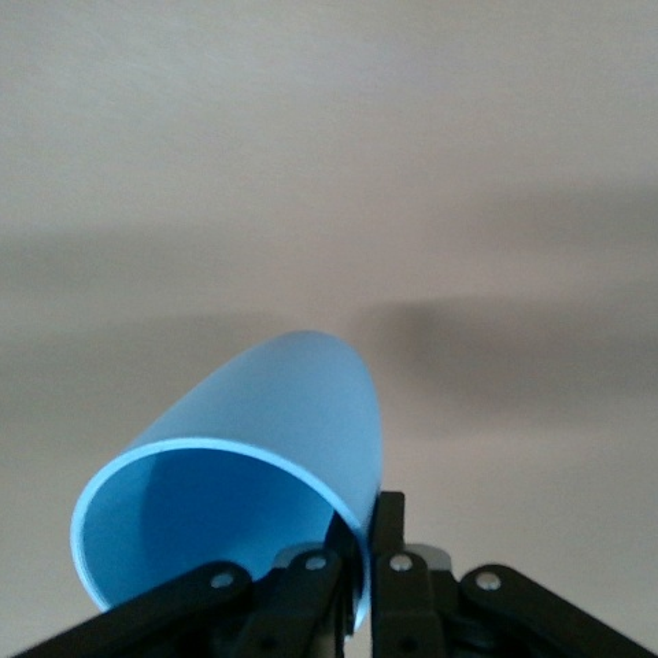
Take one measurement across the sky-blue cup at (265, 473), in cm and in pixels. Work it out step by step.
Real size ≈ 7.0 cm
Edge pixels: (107, 464), (380, 480)
Size in pixels = √((380 − 107)² + (480 − 464)²) = 273 px
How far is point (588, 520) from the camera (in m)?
0.365
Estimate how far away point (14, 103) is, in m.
0.278
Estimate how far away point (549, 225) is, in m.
0.290
